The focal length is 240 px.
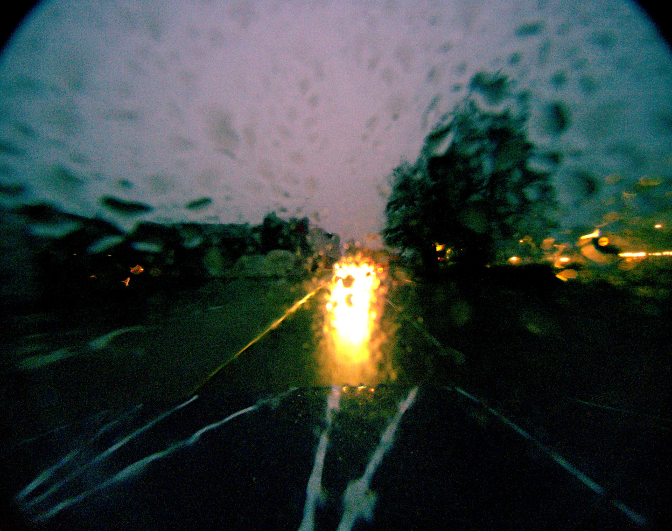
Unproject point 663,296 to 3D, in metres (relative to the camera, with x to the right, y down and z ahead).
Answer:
(14.44, 1.26, 10.45)

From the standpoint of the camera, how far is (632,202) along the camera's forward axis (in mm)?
17452

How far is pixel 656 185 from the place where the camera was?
56.0 ft

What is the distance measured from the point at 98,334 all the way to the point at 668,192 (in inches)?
1307

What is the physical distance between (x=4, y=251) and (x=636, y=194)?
3796 centimetres

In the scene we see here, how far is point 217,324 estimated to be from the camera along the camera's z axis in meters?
6.73

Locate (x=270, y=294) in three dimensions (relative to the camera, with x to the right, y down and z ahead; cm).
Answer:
(-372, 147, 1311)

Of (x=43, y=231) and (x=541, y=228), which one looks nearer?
(x=43, y=231)

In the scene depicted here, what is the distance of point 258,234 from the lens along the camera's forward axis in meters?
33.6

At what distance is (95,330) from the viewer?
6.09 m

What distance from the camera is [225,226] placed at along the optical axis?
126 feet

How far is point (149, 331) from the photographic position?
19.4 ft

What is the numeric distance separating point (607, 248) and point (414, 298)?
58353mm

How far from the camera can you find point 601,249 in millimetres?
46364

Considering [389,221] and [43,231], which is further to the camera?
[389,221]

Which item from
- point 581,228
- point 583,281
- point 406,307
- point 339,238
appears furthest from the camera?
point 339,238

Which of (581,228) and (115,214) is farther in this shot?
(115,214)

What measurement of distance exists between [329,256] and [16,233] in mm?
47584

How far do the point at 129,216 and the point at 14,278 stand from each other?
99.1 feet

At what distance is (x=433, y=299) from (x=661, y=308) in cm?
729

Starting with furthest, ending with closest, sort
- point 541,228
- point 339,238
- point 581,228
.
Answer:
1. point 339,238
2. point 581,228
3. point 541,228

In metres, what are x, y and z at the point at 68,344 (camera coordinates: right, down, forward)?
(-5.65, 1.59, 4.96)

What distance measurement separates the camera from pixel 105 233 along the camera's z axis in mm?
11019
